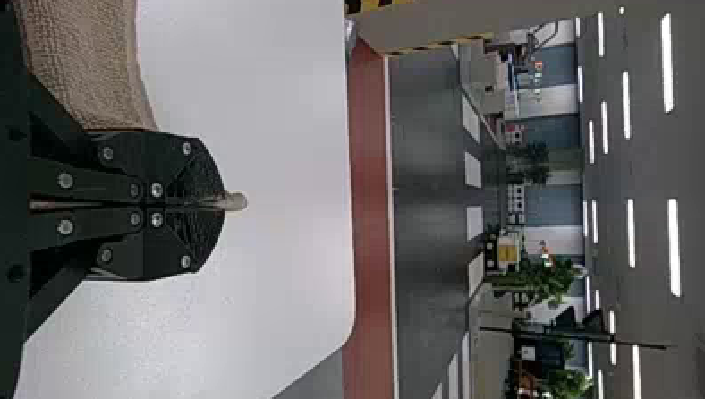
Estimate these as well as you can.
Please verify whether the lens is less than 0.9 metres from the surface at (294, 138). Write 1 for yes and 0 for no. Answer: 1
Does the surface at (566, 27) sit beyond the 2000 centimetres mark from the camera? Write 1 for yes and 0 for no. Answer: 0
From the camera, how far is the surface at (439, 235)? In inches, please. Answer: 181.4 inches
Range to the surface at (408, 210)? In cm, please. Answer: 351.3 centimetres
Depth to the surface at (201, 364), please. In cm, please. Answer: 26.5 centimetres
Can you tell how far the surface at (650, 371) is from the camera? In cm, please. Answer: 611.7 centimetres
